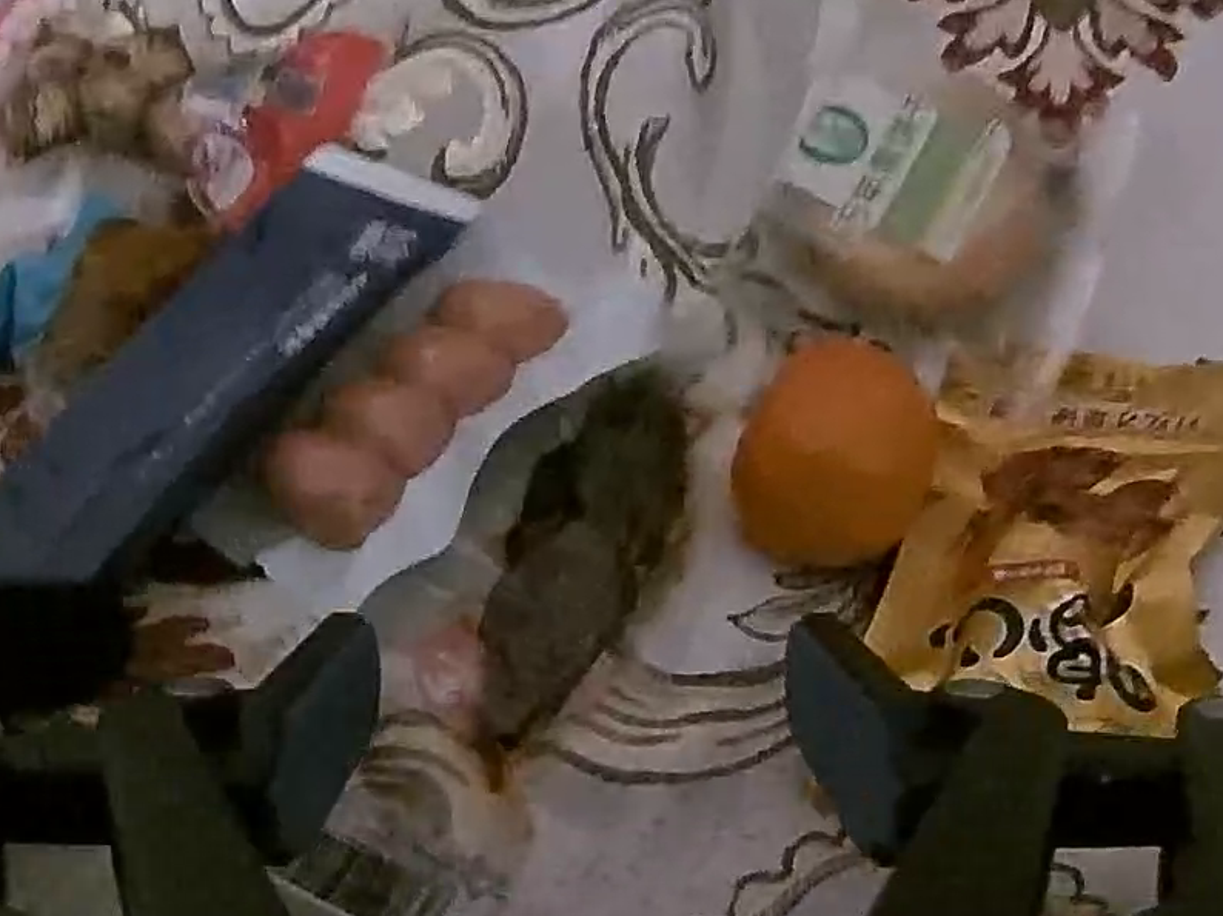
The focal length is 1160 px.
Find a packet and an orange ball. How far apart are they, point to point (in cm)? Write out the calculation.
Packet: pixel (1075, 507), depth ≈ 17.8 cm
Orange ball: pixel (837, 451), depth ≈ 17.8 cm
Offset in the image plane ≈ 4.3 cm
Depth offset = 17.8 - 17.8 = 0.0 cm
Total distance = √(offset in the image plane² + depth offset²) = √(4.3² + 0.0²) = 4.3 cm
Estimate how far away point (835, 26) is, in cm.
24.3
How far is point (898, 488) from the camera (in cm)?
17.5
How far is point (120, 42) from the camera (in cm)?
26.2
